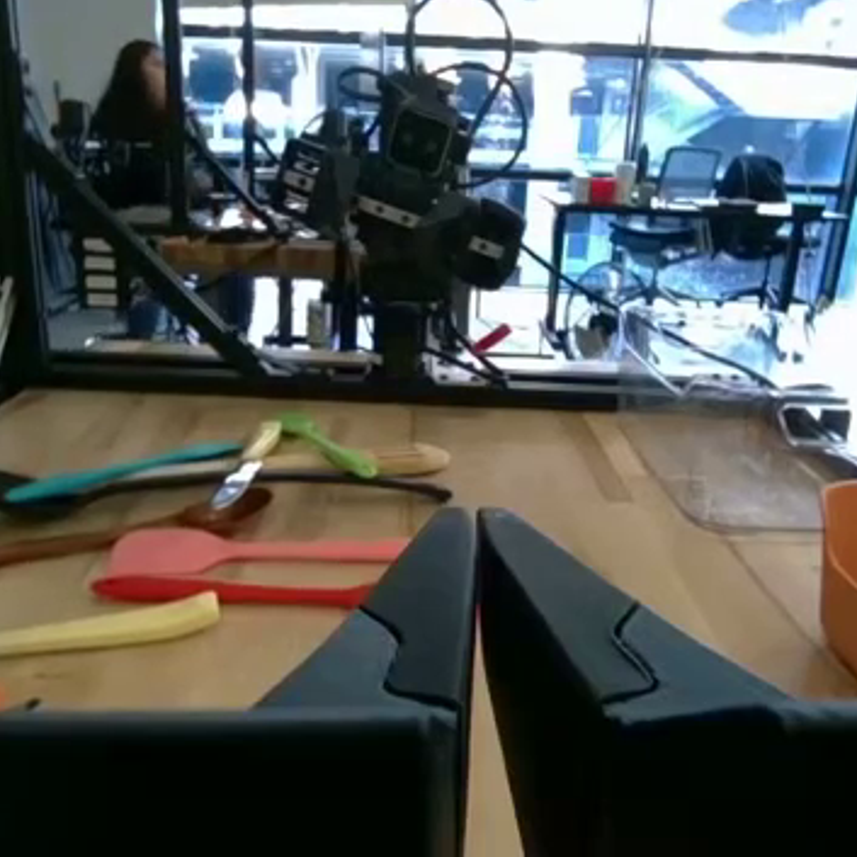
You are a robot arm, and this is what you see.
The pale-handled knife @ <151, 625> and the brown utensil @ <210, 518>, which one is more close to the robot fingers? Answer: pale-handled knife
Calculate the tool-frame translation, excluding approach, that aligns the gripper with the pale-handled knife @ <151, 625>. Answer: 14.2 cm left; 18.1 cm down
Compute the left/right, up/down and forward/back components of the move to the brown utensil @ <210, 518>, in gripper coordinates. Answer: 14.1 cm left; 18.3 cm down; 35.4 cm forward
